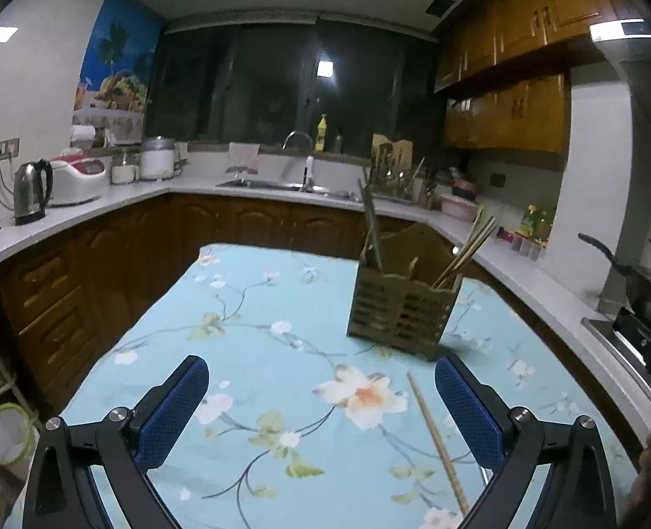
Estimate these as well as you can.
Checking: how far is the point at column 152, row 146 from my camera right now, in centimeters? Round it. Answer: Roughly 143 cm.
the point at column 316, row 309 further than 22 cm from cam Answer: Yes.
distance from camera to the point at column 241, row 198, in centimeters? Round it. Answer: Roughly 136 cm.
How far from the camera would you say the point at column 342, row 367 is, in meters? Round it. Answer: Roughly 0.35 m.
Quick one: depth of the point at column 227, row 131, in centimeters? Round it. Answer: Roughly 186 cm.
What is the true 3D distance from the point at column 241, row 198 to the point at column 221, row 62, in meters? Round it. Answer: Roughly 1.39 m.
